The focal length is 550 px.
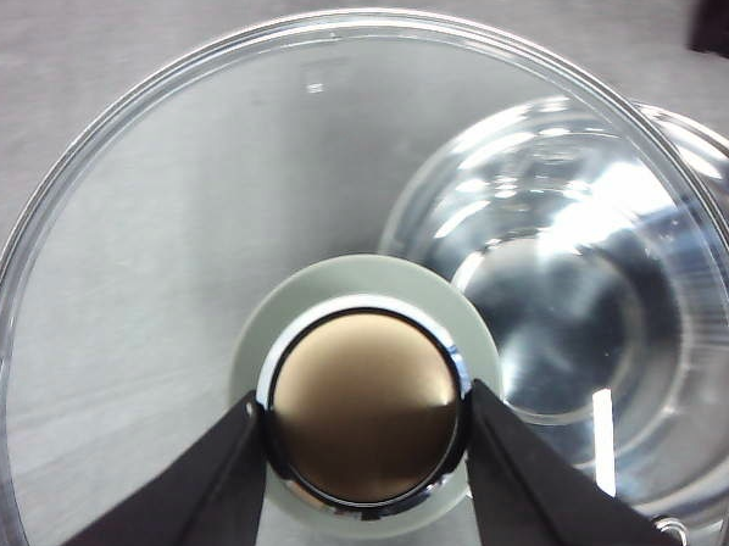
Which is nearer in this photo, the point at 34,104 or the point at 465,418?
the point at 465,418

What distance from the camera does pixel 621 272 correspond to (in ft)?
1.215

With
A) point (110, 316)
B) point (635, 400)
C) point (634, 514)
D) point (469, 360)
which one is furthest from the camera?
point (110, 316)

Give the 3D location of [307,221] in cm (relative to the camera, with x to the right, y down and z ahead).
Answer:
(-4.6, -4.2, 44.9)

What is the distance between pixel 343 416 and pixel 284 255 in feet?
1.108

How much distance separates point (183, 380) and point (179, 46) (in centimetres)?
28.7

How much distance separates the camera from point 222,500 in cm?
8.5

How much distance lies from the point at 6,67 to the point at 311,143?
27.6cm

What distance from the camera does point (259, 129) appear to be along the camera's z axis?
467mm

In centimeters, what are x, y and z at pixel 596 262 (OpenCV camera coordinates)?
(15.4, -0.7, 36.5)

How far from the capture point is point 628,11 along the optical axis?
19.13 inches

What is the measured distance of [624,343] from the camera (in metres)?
0.382

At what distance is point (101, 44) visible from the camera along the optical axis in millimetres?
488

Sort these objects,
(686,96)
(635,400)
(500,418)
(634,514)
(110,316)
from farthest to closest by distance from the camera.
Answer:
(686,96) → (110,316) → (635,400) → (500,418) → (634,514)

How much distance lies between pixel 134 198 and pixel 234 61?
0.315 meters

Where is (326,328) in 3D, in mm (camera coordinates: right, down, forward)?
(-8, 12, 116)

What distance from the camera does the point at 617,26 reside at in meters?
0.483

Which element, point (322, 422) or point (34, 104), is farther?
point (34, 104)

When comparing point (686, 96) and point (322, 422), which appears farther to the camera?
point (686, 96)

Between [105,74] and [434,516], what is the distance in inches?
19.23

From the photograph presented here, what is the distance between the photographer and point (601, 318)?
380mm

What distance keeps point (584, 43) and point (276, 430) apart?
0.481 m

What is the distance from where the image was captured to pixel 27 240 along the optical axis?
175 mm
